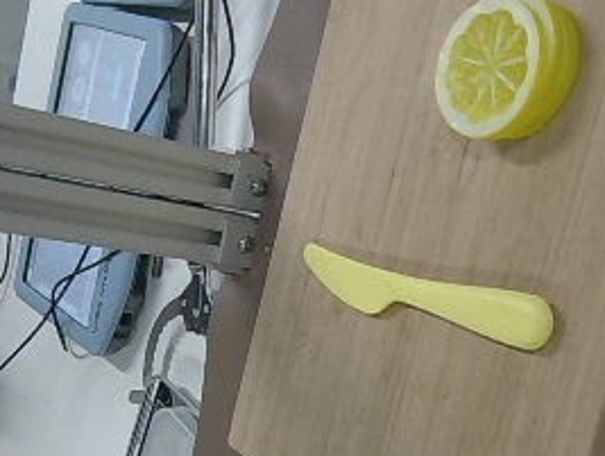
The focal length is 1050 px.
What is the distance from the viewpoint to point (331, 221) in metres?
0.54

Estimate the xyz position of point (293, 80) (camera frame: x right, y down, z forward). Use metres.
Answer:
(-0.005, -0.082, 0.604)

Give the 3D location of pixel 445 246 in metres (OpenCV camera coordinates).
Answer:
(0.063, 0.008, 0.465)

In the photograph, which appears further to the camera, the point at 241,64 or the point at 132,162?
the point at 241,64

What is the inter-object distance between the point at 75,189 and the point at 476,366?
229 millimetres

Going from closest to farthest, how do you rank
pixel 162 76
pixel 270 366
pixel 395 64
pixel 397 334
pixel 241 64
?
1. pixel 397 334
2. pixel 395 64
3. pixel 270 366
4. pixel 241 64
5. pixel 162 76

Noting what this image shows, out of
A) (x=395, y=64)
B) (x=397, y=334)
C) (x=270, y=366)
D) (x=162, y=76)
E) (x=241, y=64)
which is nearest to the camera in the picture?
(x=397, y=334)

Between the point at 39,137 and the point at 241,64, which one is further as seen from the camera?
the point at 241,64

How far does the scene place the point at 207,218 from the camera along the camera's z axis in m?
0.59

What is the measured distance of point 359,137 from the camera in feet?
1.73

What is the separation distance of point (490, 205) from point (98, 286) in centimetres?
56.0

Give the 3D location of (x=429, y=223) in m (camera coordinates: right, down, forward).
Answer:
(0.057, -0.002, 0.476)

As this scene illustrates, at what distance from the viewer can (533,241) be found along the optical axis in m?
0.42

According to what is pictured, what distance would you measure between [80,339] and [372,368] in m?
0.53

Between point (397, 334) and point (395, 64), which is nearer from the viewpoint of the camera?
point (397, 334)

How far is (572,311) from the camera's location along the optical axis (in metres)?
0.40

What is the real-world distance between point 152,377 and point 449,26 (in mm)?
485

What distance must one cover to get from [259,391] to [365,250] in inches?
4.29

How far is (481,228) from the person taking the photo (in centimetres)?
44.9

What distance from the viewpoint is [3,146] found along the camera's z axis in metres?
0.52

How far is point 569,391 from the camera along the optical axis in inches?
15.61

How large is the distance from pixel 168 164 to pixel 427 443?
0.21m

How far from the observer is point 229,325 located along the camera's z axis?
0.62 m
